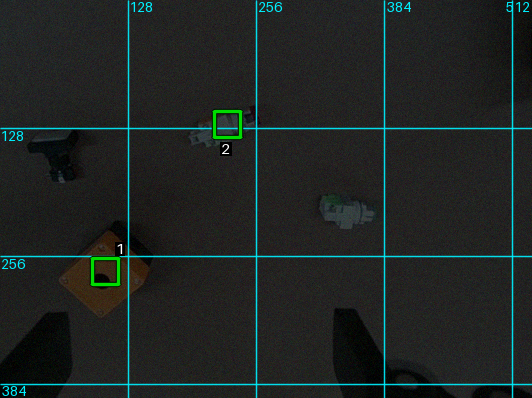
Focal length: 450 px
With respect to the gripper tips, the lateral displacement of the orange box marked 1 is 14.0 centimeters to the left.
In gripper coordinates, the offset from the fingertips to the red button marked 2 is 0.4 centimeters to the right, 6.3 centimeters up and 34.3 centimeters forward.
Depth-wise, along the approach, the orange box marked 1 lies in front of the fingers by 35.0 centimeters.
